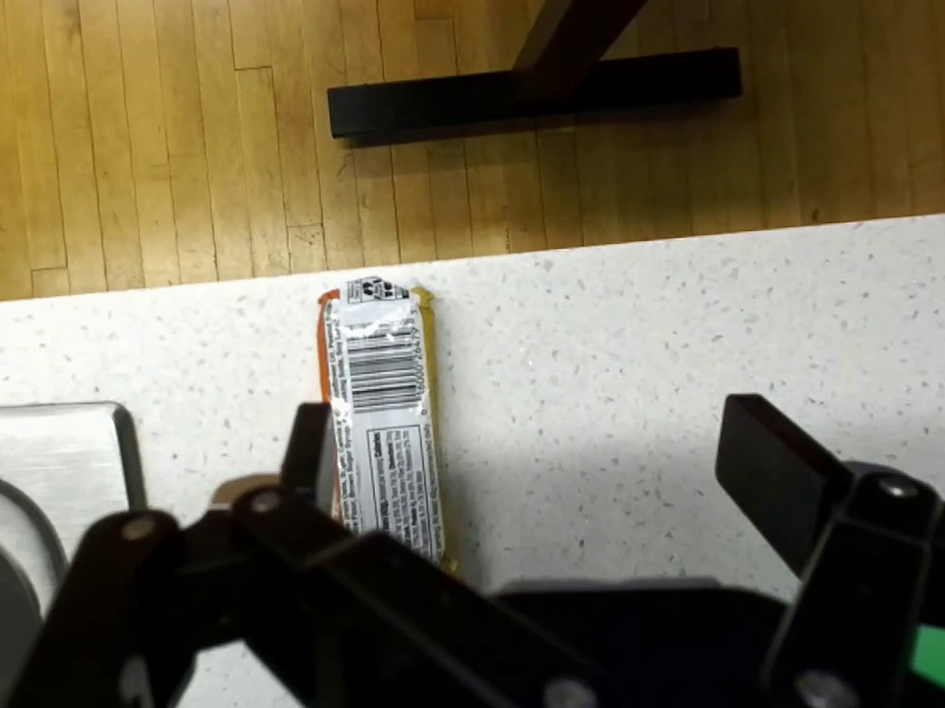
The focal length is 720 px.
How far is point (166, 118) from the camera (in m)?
1.134
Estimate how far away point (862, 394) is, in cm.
28.2
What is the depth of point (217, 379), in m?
0.281
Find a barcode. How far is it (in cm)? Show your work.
Pixel: (382, 352)
Edges: (381, 327), (389, 409)
Size in pixels = √((389 − 381)² + (409 − 327)²) = 82 px
Actual size ≈ 2.9 cm
Depth = focal length × actual size ÷ size in pixels = 720 × 2.9 ÷ 82 = 25.5 cm
